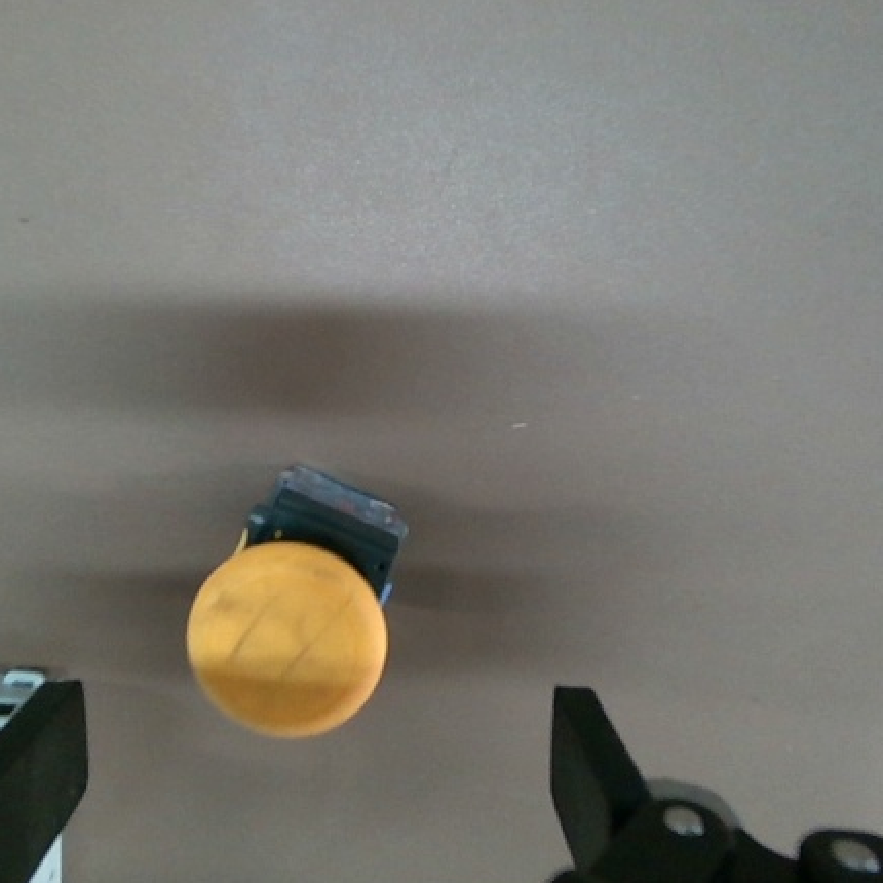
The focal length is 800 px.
Give the pixel coordinates of the yellow button.
(288, 637)
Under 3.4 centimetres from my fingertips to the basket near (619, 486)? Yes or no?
no basket in this image
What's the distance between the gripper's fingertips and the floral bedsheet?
floral bedsheet not found
